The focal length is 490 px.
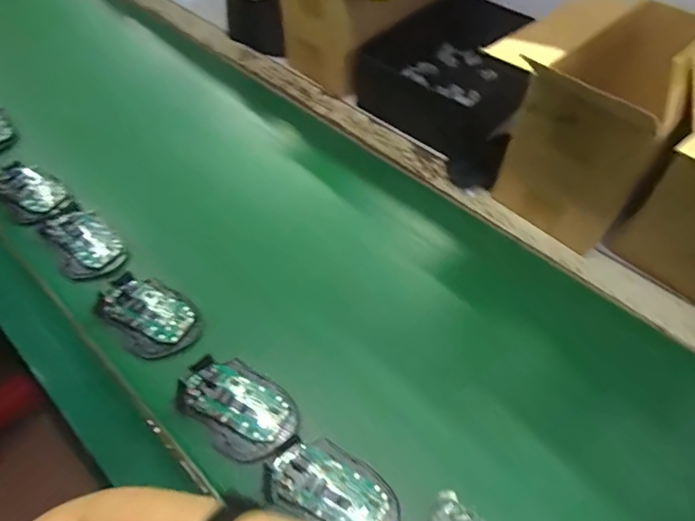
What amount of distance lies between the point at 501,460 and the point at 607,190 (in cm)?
29.0

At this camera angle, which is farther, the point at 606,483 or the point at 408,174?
the point at 408,174

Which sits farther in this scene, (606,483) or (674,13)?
(674,13)

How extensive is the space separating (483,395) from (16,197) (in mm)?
632

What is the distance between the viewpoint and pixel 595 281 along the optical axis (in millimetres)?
534

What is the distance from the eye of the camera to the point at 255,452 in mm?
439

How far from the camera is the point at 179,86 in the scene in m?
0.77

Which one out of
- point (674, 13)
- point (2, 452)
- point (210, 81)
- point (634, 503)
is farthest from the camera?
point (2, 452)

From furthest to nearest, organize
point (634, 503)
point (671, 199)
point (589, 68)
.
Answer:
point (589, 68), point (671, 199), point (634, 503)

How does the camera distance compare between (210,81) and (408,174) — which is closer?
(408,174)

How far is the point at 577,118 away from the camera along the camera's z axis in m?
0.47

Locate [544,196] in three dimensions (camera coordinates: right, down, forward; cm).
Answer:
(21.4, -6.9, 53.3)

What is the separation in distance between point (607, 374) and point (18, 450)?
3.951ft

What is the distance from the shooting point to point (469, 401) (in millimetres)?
536

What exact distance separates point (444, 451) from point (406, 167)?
0.35 metres

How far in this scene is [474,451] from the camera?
50.9 cm

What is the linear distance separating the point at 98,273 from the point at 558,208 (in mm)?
523

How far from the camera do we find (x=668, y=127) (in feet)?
1.37

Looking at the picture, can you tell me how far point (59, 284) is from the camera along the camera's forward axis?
0.57 metres

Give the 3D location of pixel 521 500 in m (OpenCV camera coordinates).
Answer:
(0.165, 0.227, 0.463)

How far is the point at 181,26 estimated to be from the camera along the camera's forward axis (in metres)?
0.86

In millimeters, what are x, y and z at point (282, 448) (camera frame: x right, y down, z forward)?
(-58, 168, 436)

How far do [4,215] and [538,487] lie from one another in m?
0.71
